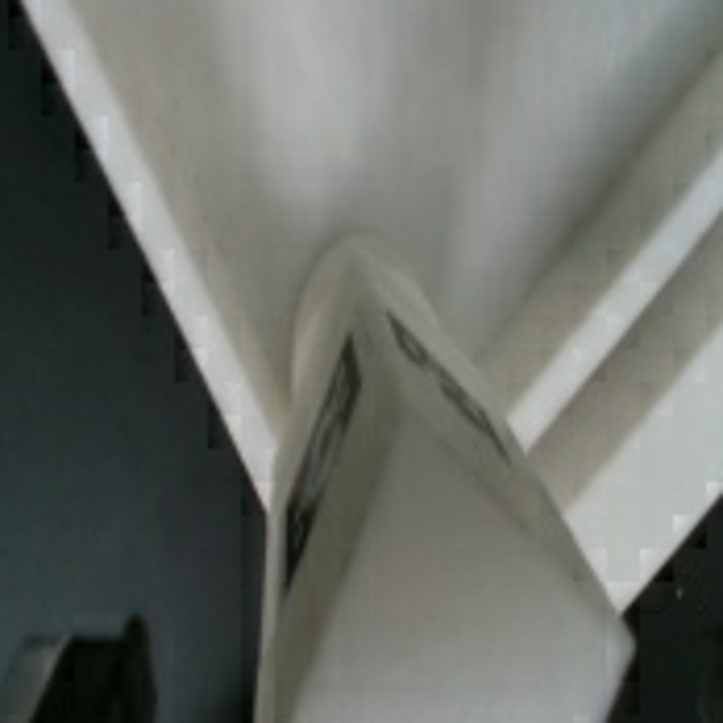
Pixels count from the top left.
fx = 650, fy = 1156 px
Which is farther out, the spot at pixel [72, 450] or the spot at pixel [471, 525]? Tell me briefly.
Answer: The spot at pixel [72, 450], by depth.
Say which is nearer to the lens: the spot at pixel [338, 400] or the spot at pixel [176, 60]. Tell me briefly.
Answer: The spot at pixel [338, 400] is closer.
Which sits in front relative to the camera, the spot at pixel [284, 683] or the spot at pixel [434, 259]? Tell me briefly.
Answer: The spot at pixel [284, 683], I think.
Give me the range from the camera to the spot at pixel [583, 334]. Tell me briefly.
Answer: I'd estimate 14.2 centimeters.
In three-dimensional space, how far apart are the spot at pixel [284, 683] and the spot at pixel [72, 450]? Tell me briefly.
Answer: 10.3 centimeters
